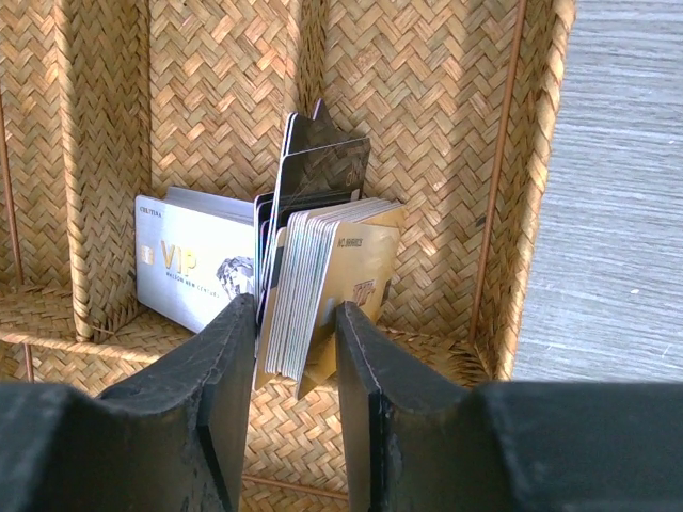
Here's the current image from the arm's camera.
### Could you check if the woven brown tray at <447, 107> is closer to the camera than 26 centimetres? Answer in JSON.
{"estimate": true}

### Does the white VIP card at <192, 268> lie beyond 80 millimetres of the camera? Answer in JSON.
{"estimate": true}

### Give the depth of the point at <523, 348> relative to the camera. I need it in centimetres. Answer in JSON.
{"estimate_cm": 22.6}

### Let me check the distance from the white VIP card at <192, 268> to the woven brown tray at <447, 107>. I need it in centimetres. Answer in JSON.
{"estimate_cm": 12.8}

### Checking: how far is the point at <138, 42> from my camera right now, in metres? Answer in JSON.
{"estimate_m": 0.198}

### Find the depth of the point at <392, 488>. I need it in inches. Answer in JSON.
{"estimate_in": 2.5}

